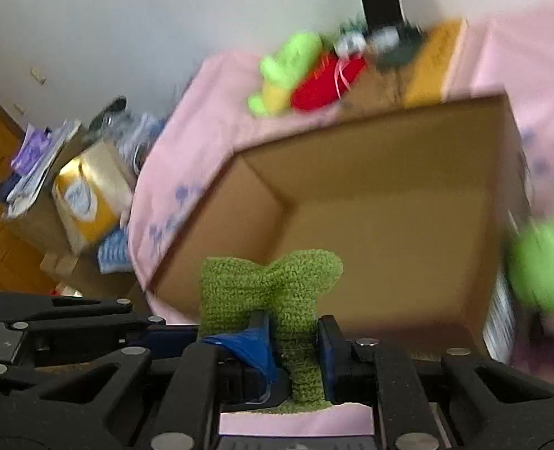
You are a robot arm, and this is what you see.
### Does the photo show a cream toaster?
No

